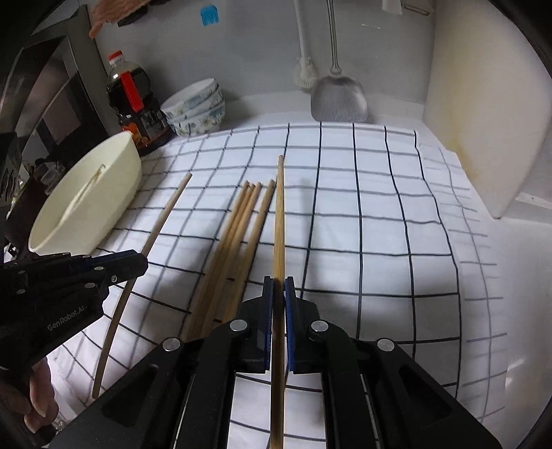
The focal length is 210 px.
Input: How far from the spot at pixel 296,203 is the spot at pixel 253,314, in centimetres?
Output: 15 cm.
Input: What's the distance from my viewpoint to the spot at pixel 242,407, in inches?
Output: 4 in.
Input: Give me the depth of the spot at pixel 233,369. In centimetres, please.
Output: 6 cm.
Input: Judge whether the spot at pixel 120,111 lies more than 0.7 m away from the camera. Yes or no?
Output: No.
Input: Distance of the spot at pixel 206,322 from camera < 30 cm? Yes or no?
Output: Yes.
